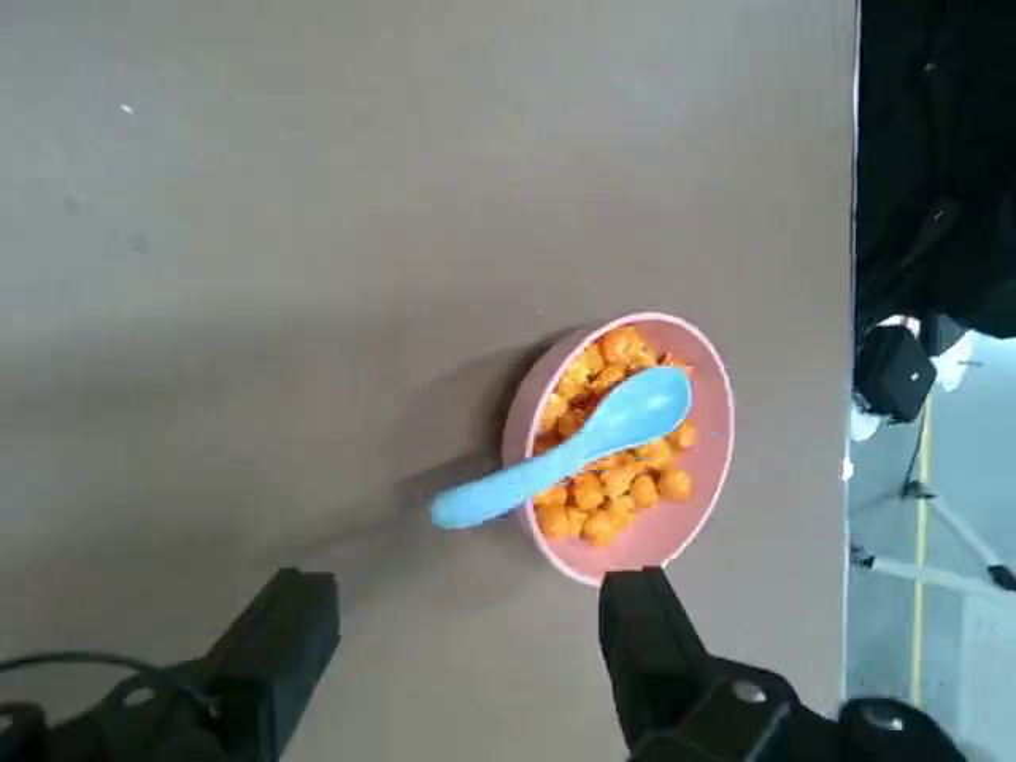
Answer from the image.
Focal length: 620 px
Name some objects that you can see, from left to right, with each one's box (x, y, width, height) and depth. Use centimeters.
blue plastic spoon: [430, 367, 262, 162]; 29.0 cm
pink bowl: [502, 313, 233, 273]; 33.1 cm
orange snack piece: [533, 484, 35, 22]; 30.4 cm
orange snack piece: [533, 432, 27, 22]; 29.5 cm
orange snack piece: [537, 505, 35, 33]; 29.3 cm
orange snack piece: [540, 392, 28, 40]; 29.0 cm
orange snack piece: [554, 376, 35, 27]; 29.5 cm
orange snack piece: [557, 408, 30, 32]; 29.5 cm
orange snack piece: [565, 506, 22, 32]; 31.3 cm
orange snack piece: [572, 473, 31, 38]; 31.1 cm
orange snack piece: [581, 510, 37, 36]; 31.6 cm
orange snack piece: [589, 364, 38, 31]; 30.5 cm
orange snack piece: [598, 325, 45, 40]; 30.1 cm
orange snack piece: [600, 462, 40, 36]; 32.1 cm
orange snack piece: [605, 494, 30, 35]; 32.8 cm
orange snack piece: [630, 473, 29, 37]; 33.5 cm
orange snack piece: [637, 438, 36, 32]; 33.0 cm
orange snack piece: [657, 468, 35, 32]; 33.4 cm
orange snack piece: [668, 421, 30, 28]; 33.4 cm

